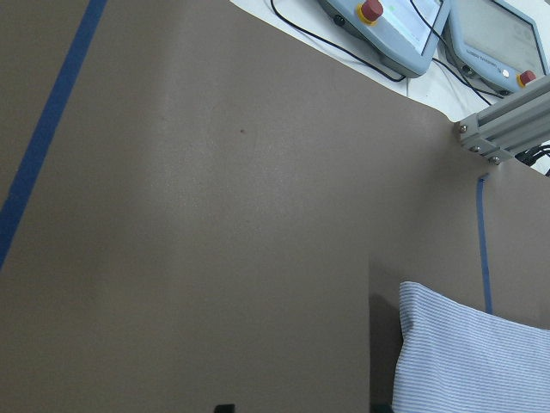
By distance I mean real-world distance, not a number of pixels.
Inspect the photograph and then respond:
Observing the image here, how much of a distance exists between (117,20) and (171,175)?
119 mm

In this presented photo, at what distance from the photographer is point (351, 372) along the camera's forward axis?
288mm

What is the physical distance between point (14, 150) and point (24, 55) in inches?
2.49

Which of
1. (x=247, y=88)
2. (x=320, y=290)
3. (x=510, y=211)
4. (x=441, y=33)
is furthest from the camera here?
(x=441, y=33)

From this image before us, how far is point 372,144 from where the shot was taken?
0.373 metres

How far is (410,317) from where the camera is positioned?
0.308 meters

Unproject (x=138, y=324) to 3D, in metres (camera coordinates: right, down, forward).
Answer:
(-0.078, 0.066, 0.228)

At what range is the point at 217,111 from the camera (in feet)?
0.980

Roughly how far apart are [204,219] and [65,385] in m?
0.120

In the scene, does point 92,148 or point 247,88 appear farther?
point 247,88

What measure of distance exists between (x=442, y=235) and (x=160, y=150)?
0.891 ft

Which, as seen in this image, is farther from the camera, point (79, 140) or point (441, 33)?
point (441, 33)

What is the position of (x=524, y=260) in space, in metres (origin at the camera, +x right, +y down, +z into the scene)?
(0.274, 0.057, 0.439)

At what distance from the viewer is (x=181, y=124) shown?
11.06 inches

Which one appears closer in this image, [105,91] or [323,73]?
[105,91]

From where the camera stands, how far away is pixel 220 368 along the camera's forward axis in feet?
0.798

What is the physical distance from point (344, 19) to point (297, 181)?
343 millimetres

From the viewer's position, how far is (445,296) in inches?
14.20

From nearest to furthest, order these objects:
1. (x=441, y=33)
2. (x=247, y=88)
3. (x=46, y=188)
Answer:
1. (x=46, y=188)
2. (x=247, y=88)
3. (x=441, y=33)

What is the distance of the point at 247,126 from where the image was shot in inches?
12.13

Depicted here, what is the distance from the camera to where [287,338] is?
27.1 centimetres

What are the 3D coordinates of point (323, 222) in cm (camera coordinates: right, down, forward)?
(3.8, 1.1, 31.6)

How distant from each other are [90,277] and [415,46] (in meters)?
0.560
